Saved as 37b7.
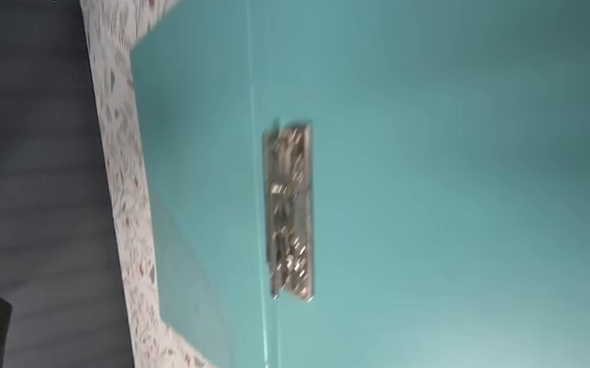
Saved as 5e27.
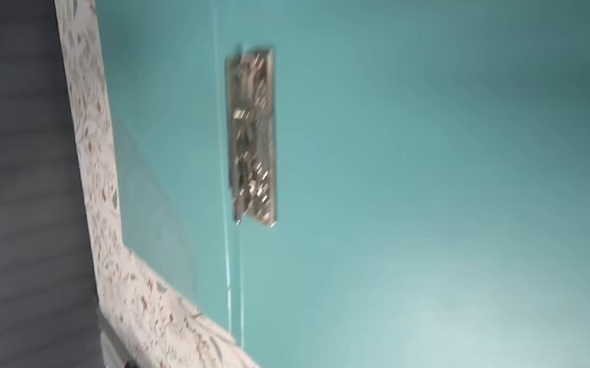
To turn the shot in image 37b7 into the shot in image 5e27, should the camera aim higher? no
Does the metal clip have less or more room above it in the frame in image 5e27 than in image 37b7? less
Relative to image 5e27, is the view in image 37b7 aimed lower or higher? higher
